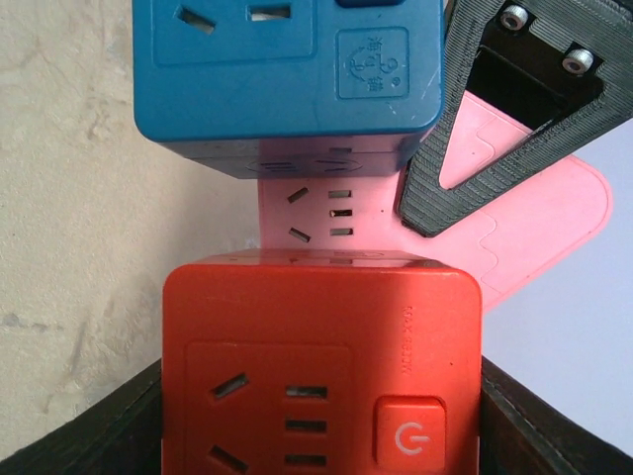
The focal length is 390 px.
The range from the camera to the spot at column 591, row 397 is 0.462 m.
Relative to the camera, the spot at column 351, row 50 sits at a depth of 0.069 m.
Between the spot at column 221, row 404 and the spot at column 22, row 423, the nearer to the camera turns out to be the spot at column 221, row 404.
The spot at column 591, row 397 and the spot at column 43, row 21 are 0.621 m apart.
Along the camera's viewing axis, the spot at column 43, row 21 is 0.193 m out.
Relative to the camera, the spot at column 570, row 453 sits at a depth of 0.053 m.
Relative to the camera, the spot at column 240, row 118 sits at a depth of 0.071 m.
